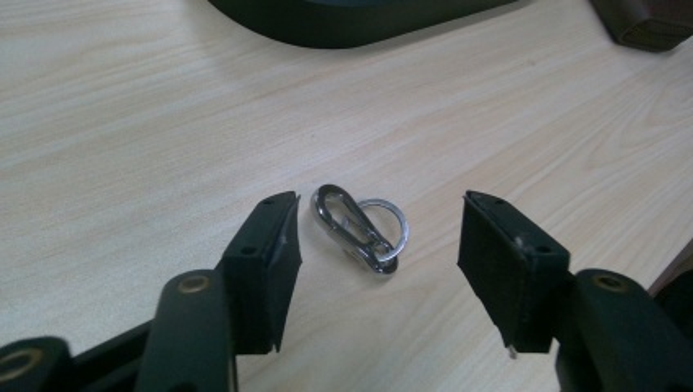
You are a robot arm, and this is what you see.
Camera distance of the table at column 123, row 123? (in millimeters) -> I'd estimate 155 mm.
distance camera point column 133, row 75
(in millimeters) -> About 164 mm.
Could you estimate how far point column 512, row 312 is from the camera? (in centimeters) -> I'd say 7.7 cm.
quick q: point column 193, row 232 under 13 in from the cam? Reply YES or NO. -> YES
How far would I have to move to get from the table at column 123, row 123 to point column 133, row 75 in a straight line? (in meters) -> My estimate is 0.026 m.
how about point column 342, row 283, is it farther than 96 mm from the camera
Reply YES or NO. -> YES
